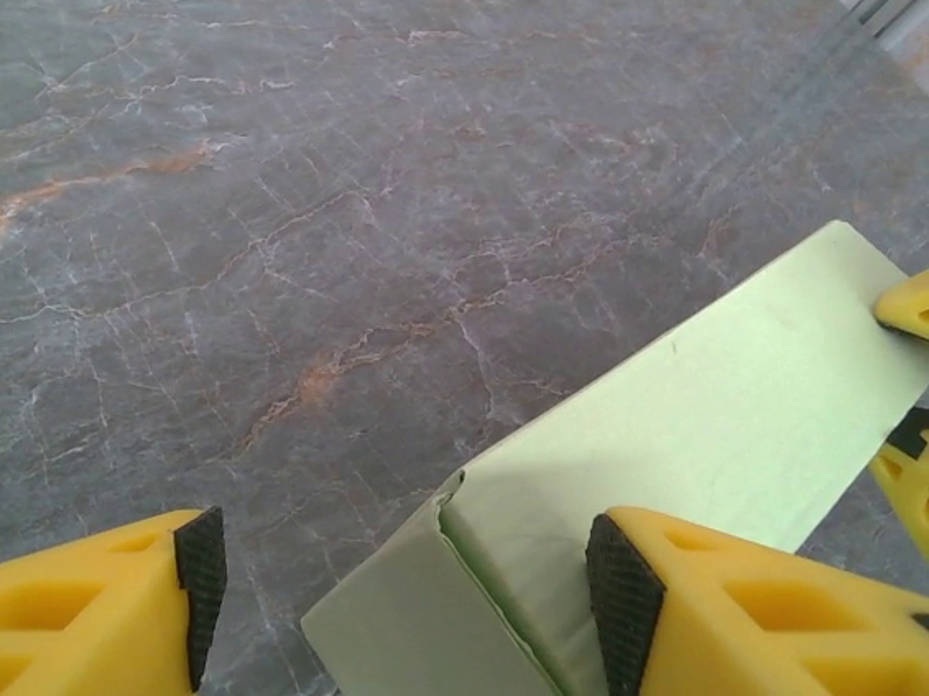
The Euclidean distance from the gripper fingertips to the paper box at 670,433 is 5.1 cm.
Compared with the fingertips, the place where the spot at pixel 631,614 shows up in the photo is lower.
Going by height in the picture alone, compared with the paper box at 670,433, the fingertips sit lower.
